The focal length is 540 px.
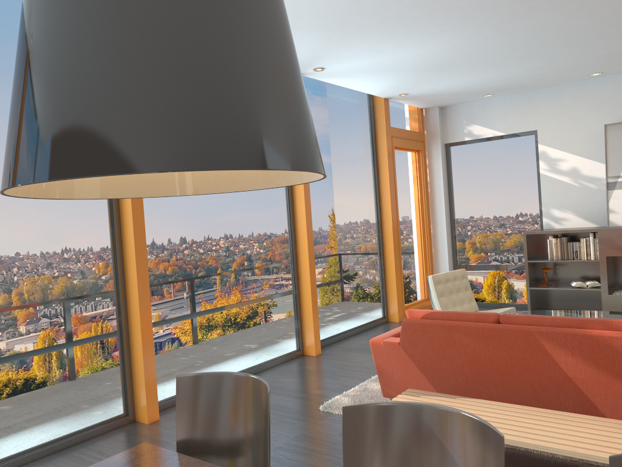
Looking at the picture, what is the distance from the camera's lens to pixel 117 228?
14.1 feet

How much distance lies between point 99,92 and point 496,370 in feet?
10.4

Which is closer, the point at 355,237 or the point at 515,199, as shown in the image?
the point at 355,237

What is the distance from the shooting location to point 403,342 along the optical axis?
3.72 metres

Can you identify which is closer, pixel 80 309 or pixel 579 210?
pixel 80 309

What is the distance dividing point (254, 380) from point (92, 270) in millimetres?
2650

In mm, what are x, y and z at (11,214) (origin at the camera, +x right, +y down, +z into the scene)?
(-2058, -95, 3699)

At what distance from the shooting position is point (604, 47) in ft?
19.0

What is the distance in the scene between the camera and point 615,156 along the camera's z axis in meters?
6.93

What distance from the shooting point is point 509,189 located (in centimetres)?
804

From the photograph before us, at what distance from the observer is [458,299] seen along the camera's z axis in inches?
236

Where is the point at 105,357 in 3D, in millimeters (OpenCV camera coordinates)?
(-1603, 1008, 4211)

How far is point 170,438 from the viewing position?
3946 mm

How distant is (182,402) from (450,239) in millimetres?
7072

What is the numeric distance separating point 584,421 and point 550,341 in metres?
0.46

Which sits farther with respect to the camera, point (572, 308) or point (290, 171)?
point (572, 308)

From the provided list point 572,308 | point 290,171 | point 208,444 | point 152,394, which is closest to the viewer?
point 290,171

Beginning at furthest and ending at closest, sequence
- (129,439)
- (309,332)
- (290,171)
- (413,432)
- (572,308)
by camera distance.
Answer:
(572,308) → (309,332) → (129,439) → (413,432) → (290,171)

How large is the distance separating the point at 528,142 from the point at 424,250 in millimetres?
2208

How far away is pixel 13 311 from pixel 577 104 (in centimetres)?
712

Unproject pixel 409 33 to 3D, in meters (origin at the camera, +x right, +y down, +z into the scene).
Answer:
(0.89, -1.77, 4.88)

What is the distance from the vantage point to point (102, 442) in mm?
3958

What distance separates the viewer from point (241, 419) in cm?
199
